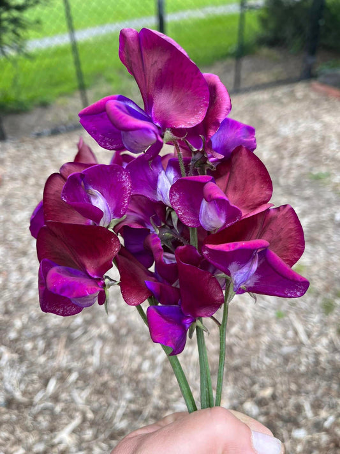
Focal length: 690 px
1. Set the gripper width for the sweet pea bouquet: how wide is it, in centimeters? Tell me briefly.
Best guess: 11.1 cm.
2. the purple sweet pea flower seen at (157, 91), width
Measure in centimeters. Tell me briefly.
5.1 cm or so.
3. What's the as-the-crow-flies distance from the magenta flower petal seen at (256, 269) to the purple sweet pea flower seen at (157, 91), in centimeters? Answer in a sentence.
That's roughly 8.5 cm.
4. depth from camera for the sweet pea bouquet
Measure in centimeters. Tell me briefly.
Around 31.7 cm.
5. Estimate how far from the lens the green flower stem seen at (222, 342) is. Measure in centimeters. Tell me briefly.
Maybe 31.7 cm.
